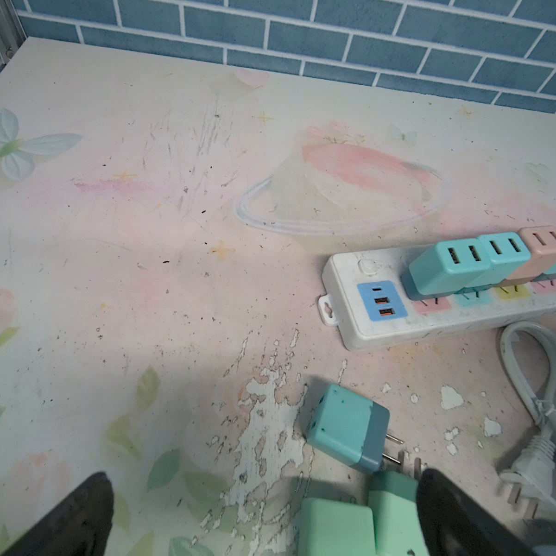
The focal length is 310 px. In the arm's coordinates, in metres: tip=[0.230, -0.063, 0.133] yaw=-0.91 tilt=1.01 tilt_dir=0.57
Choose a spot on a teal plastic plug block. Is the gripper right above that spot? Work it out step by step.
Teal plastic plug block: pixel (349, 421)
Where the gripper would land: (229, 496)
Error right in the image ≈ 0.078 m
Error up in the image ≈ 0.039 m
Image right, in the arm's axes = (cos(yaw), sin(yaw)) = (cos(-0.91), sin(-0.91)) = (0.614, -0.790)
Image up, in the arm's axes = (-sin(yaw), cos(yaw)) = (0.790, 0.614)
Move = error right * image right + error up * image up = 0.078 * (0.614, -0.790) + 0.039 * (0.790, 0.614) = (0.079, -0.038) m
Goal = tip + move = (0.230, -0.063) + (0.079, -0.038) = (0.309, -0.101) m
Length of the move = sqrt(0.079^2 + (-0.038)^2) = 0.088 m
Lined up (within 0.02 m)? 0.088 >= 0.02, so no
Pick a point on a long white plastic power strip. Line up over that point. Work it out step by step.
Long white plastic power strip: pixel (501, 306)
Where the gripper would land: (229, 496)
Error right in the image ≈ 0.229 m
Error up in the image ≈ 0.132 m
Image right, in the arm's axes = (cos(yaw), sin(yaw)) = (cos(-0.91), sin(-0.91)) = (0.614, -0.790)
Image up, in the arm's axes = (-sin(yaw), cos(yaw)) = (0.790, 0.614)
Move = error right * image right + error up * image up = 0.229 * (0.614, -0.790) + 0.132 * (0.790, 0.614) = (0.245, -0.100) m
Goal = tip + move = (0.230, -0.063) + (0.245, -0.100) = (0.475, -0.163) m
Length of the move = sqrt(0.245^2 + (-0.100)^2) = 0.265 m
Lined up already (within 0.02 m)? 0.265 >= 0.02, so no
